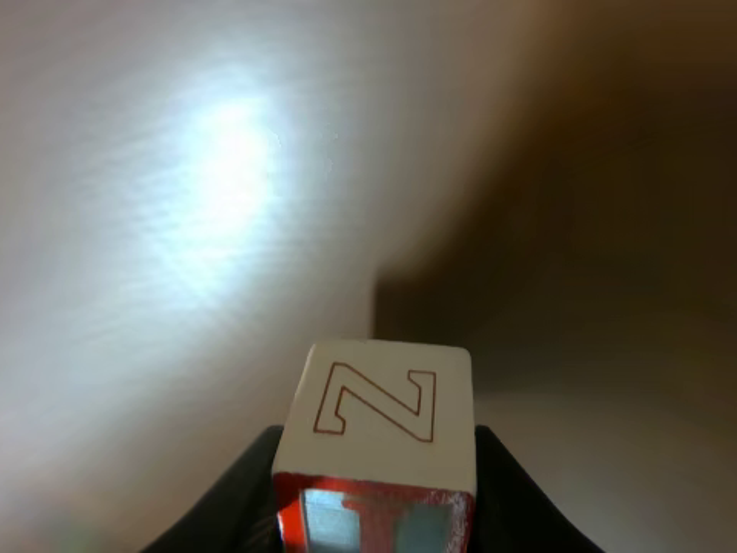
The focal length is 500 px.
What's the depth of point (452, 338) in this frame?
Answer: approx. 0.111 m
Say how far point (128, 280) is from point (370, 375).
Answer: approx. 0.068 m
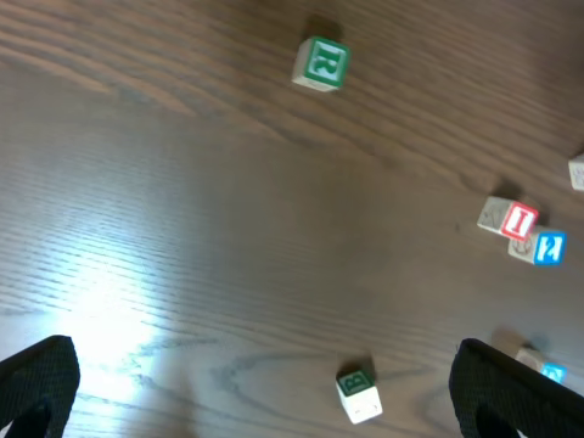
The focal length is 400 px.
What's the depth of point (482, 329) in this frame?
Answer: approx. 0.417 m
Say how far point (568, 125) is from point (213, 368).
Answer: approx. 0.399 m
